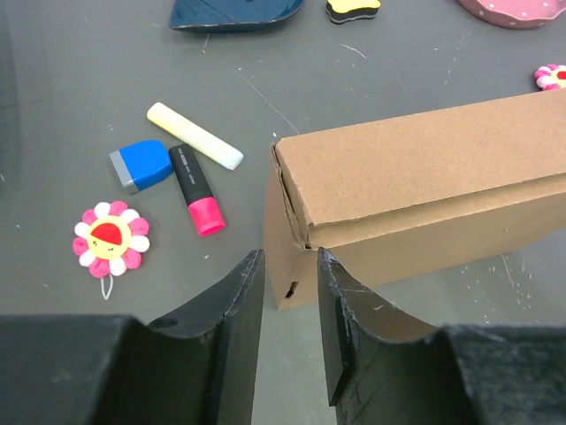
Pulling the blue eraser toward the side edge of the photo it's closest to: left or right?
left
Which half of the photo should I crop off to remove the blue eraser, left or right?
left
